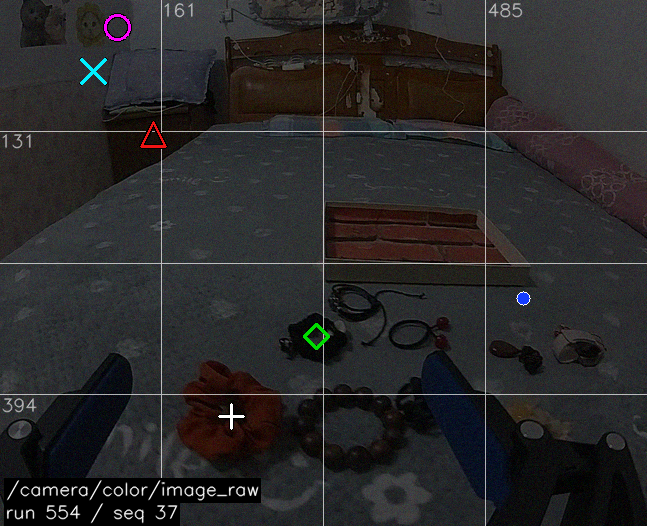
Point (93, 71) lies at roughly 1.520 metres from the camera.
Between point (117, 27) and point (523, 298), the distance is 2.555 metres.
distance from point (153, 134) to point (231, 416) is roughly 1.955 metres
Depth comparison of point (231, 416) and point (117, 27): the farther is point (117, 27).
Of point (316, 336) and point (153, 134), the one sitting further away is point (153, 134).
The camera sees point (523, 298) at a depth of 0.471 metres.
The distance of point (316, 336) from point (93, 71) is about 2.114 metres.
